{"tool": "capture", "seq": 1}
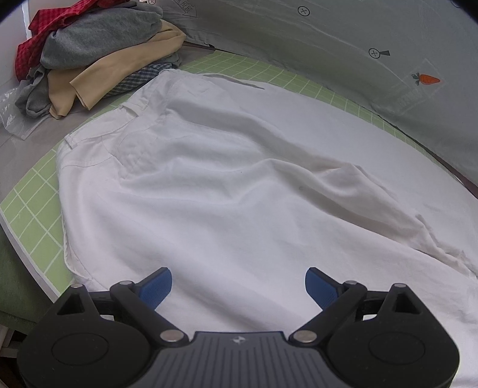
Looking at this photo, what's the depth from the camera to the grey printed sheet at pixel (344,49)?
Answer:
16.8 inches
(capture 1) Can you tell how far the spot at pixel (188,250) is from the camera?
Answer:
7.3 inches
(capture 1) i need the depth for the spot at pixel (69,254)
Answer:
6.4 inches
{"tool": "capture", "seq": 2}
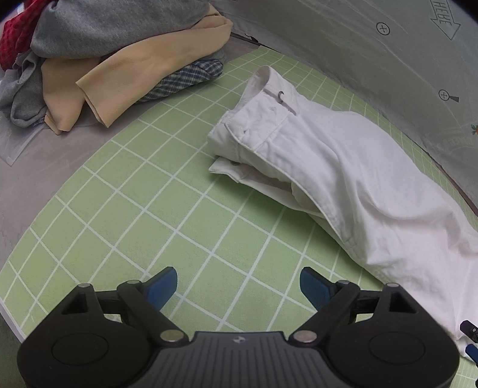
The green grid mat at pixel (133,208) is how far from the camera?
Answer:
7.9 inches
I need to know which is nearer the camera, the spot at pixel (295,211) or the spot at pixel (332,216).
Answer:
the spot at pixel (332,216)
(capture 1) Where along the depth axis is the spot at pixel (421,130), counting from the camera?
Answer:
18.0 inches
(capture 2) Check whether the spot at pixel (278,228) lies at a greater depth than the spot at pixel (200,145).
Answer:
no
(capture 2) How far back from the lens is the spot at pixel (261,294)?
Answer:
7.3 inches
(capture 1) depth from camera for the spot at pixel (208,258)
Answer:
7.3 inches
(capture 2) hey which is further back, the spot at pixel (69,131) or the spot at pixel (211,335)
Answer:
the spot at pixel (69,131)
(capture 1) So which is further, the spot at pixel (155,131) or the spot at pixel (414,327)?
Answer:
the spot at pixel (155,131)
